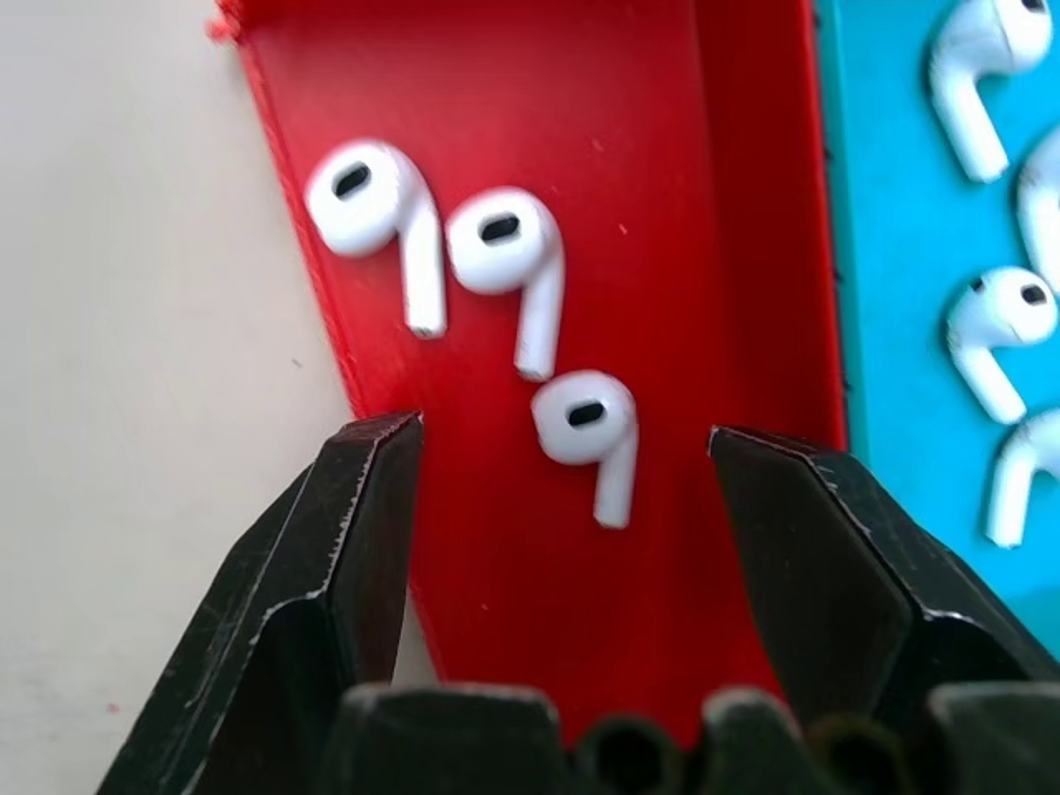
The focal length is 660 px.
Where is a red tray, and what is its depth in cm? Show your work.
Position in the image: (656, 120)
Edge pixels: (345, 380), (835, 341)
Apparent size = sqrt((835 - 345)^2 + (380 - 341)^2) = 492 px
True size: about 7.5 cm
Depth = focal length * true size / apparent size = 660 * 7.5 / 492 = 10.1 cm
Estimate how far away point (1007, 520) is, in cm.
12.0
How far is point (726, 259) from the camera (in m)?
0.110
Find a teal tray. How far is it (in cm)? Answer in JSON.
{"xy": [918, 231], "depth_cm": 11.1}
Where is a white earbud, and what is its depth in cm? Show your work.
Position in the image: (583, 413)
Edge pixels: (544, 449), (636, 449)
Apparent size = 636 - 544 = 92 px
True size: about 1.6 cm
Depth = focal length * true size / apparent size = 660 * 1.6 / 92 = 11.5 cm
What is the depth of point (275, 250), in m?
0.102
